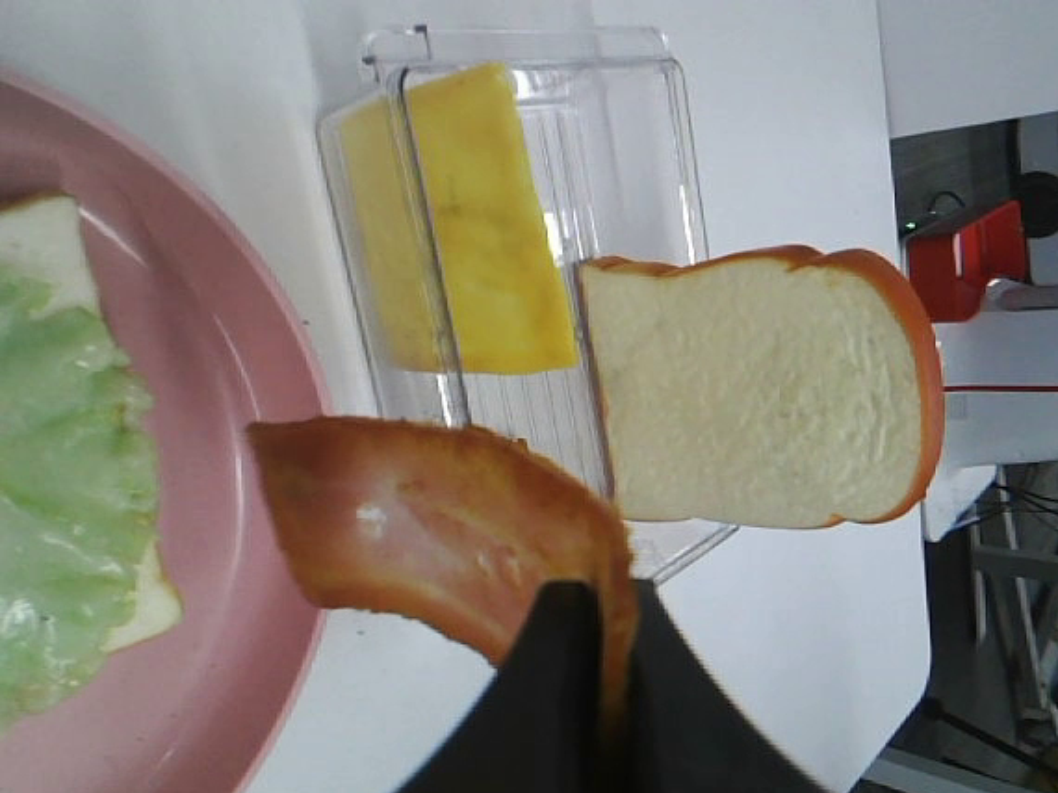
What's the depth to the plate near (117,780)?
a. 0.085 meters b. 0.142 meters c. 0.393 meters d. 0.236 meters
d
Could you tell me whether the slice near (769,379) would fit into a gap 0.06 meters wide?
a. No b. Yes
a
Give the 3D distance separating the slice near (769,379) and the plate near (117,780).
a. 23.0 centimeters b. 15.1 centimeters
a
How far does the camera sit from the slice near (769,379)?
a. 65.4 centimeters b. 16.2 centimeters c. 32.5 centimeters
c
